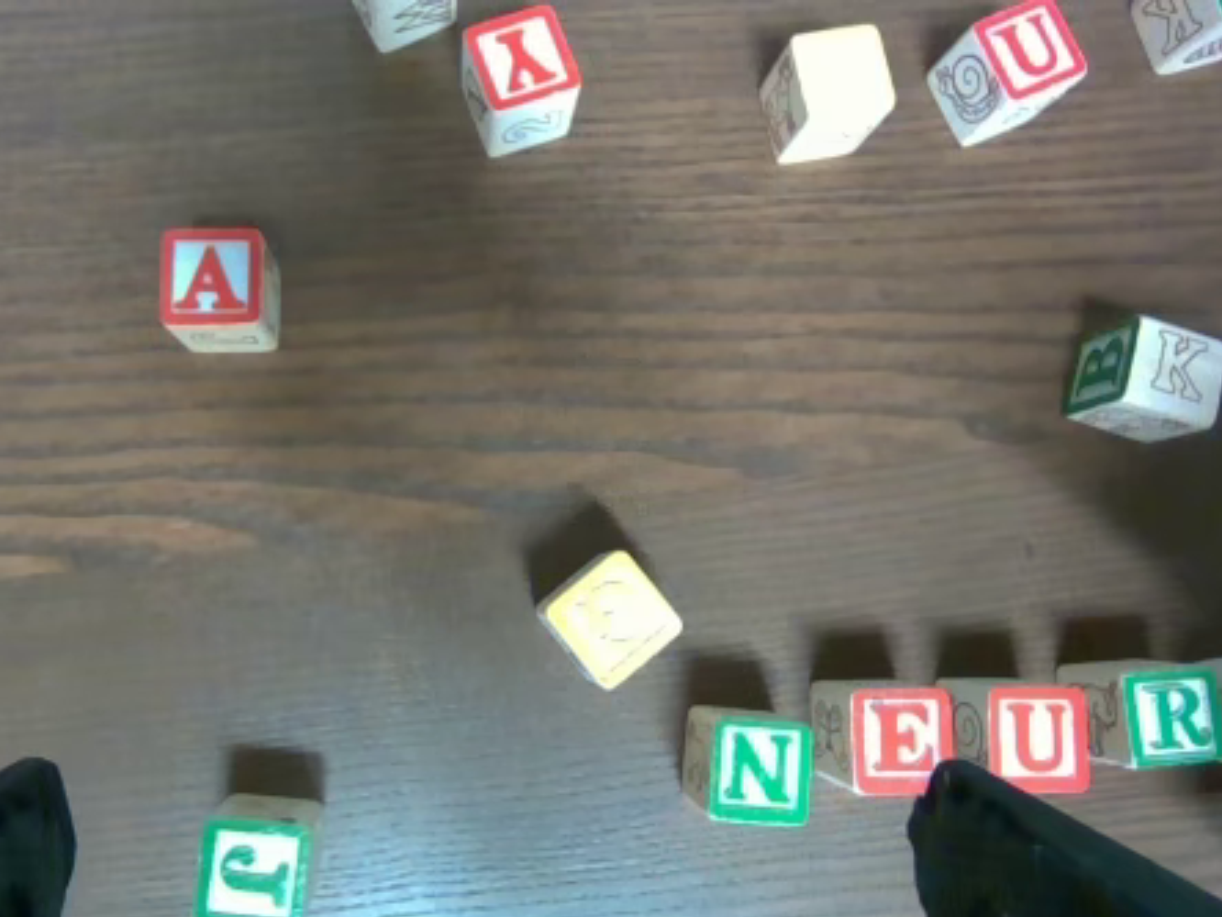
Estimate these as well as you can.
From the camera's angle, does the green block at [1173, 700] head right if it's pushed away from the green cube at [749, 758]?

Yes.

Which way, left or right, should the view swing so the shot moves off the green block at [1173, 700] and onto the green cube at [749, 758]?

Left.

